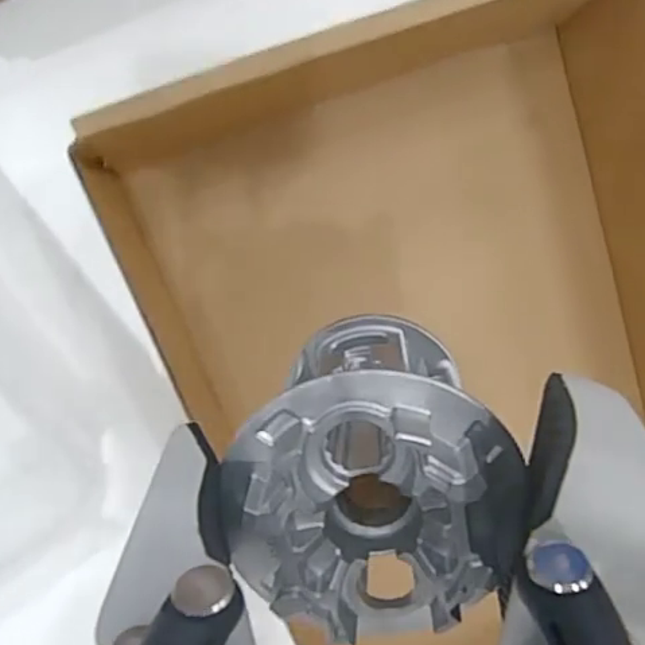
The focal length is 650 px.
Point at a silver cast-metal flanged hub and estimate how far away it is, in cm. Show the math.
Location: (361, 489)
Edges: (283, 393), (466, 605)
Span in the image = √((466 - 283)² + (605 - 393)²) = 280 px
True span ≈ 5.2 cm
Distance from the camera = focal length × true span / span in the image = 650 × 5.2 / 280 = 12.1 cm
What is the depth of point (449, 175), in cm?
28.7
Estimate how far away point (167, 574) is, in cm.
9.3
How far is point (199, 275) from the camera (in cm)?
27.1
